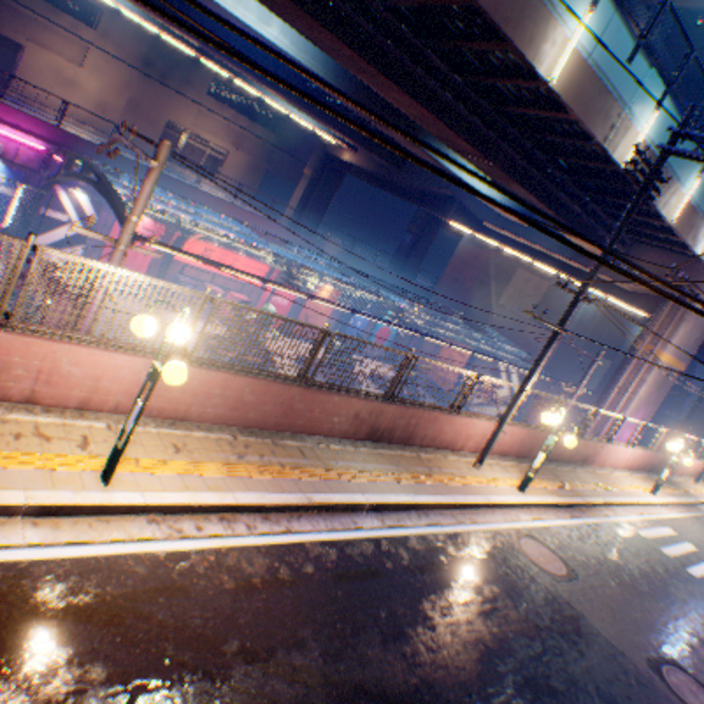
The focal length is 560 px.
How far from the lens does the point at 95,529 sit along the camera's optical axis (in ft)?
22.0

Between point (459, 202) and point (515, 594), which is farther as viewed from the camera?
point (459, 202)

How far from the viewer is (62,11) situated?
1591 inches

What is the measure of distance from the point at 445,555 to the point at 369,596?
2514 mm

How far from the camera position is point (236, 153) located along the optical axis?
52.9m

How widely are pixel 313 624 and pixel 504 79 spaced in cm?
1381

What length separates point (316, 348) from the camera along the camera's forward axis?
1028cm

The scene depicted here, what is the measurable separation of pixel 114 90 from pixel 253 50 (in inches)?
871

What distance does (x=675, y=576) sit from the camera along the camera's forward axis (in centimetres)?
1520

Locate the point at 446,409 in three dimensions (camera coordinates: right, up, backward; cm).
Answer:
(232, -137, -1373)

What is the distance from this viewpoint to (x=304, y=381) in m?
11.0

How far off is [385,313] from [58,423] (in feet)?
124

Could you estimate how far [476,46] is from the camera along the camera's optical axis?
13365mm

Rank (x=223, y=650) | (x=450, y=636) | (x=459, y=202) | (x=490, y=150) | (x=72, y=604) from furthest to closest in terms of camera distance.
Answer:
(x=459, y=202) → (x=490, y=150) → (x=450, y=636) → (x=223, y=650) → (x=72, y=604)

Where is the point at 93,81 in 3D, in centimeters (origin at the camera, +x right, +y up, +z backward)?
(-2037, 2148, -4360)

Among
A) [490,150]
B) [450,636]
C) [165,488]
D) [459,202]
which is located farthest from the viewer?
[459,202]

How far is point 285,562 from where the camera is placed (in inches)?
309

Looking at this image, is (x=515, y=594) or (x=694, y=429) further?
(x=694, y=429)

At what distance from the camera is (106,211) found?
29243mm

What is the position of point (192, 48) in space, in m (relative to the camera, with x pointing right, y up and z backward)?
(-9.25, 17.70, -31.77)

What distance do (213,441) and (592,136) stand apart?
1346cm

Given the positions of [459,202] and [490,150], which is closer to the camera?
[490,150]

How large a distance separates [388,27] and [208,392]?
10.9m
